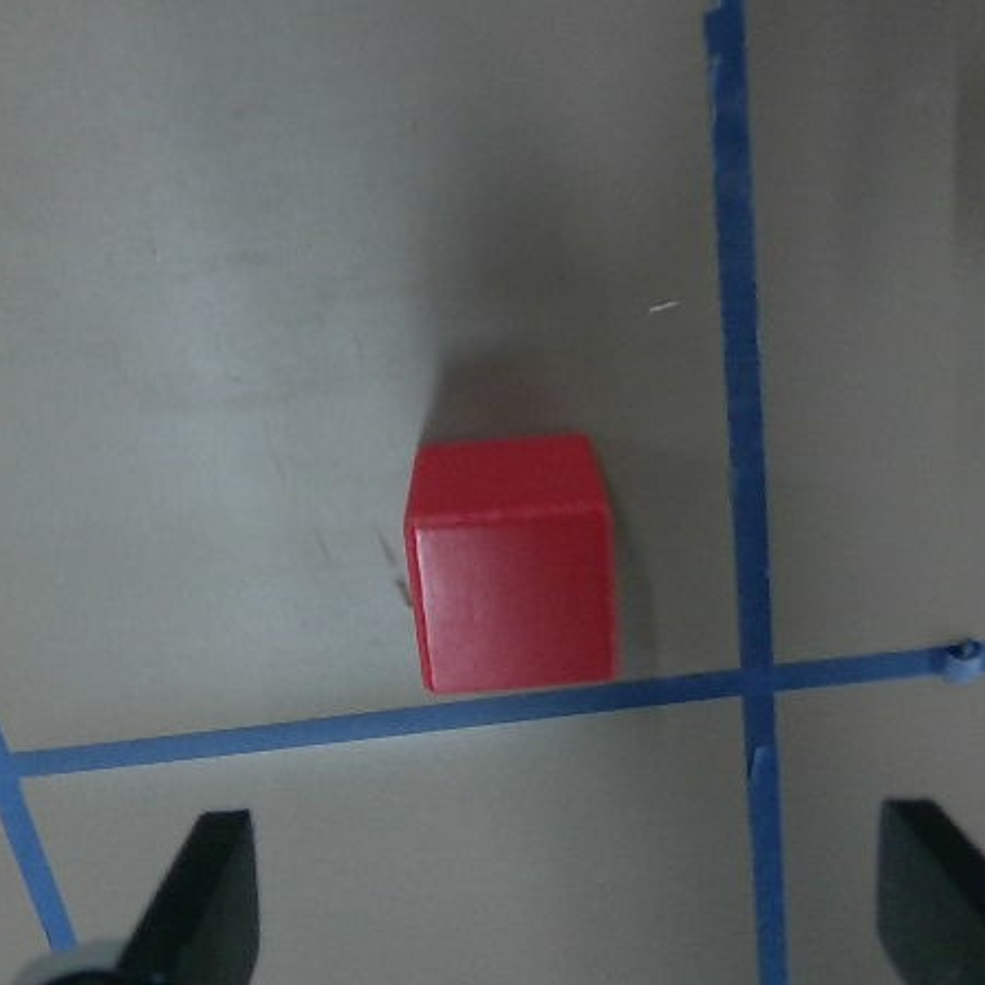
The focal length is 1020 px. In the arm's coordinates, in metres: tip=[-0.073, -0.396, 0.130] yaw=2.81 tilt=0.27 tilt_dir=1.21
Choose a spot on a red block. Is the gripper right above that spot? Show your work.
Red block: pixel (510, 556)
Going straight down, the gripper lands at: (533, 555)
Gap right in the image ≈ -0.006 m
Gap up in the image ≈ -0.001 m
Image right, in the arm's axes = (cos(yaw), sin(yaw)) = (cos(2.81), sin(2.81)) = (-0.946, 0.326)
Image up, in the arm's axes = (-sin(yaw), cos(yaw)) = (-0.326, -0.946)
Move = gap right × image right + gap up × image up = -0.006 × (-0.946, 0.326) + (-0.001) × (-0.326, -0.946) = (0.006, -0.001) m
Target = tip + move = (-0.073, -0.396) + (0.006, -0.001) = (-0.067, -0.397) m
Distance to move = √(0.006² + (-0.001)²) = 0.006 m
Lined up (within 0.02 m)? 0.006 < 0.02, so yes
